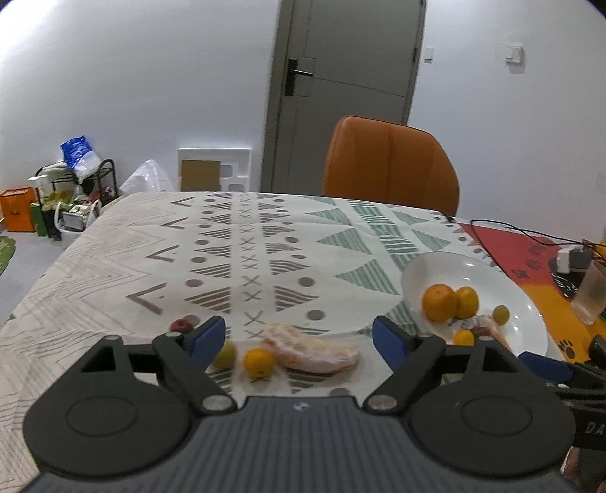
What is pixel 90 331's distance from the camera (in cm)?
21.3

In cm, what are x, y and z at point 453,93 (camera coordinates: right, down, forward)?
(79.2, -82.6, 112.7)

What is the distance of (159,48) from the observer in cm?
117.5

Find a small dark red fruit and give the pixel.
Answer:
[181,326]

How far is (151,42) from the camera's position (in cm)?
113.8

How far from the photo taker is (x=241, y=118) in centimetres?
151.1

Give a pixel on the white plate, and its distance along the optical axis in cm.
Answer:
[530,303], 27.9 cm

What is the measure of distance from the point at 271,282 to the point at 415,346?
222 mm

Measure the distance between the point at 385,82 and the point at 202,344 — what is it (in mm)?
1835

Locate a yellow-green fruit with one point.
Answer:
(224, 353)

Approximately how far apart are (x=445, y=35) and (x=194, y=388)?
71.42 inches

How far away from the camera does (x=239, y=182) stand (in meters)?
1.688

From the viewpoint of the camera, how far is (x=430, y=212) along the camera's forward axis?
0.583 meters

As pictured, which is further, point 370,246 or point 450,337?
point 370,246

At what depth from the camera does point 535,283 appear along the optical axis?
1.325 feet

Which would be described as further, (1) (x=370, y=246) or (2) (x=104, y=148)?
(2) (x=104, y=148)

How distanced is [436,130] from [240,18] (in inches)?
50.64

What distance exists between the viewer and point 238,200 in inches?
19.64

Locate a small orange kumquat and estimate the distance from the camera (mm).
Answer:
(258, 362), 210 mm

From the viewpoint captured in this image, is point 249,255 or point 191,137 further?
point 191,137

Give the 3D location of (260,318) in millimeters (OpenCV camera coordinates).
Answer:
(-40, 65, 275)

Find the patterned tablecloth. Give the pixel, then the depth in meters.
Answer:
(242,247), 0.374 meters
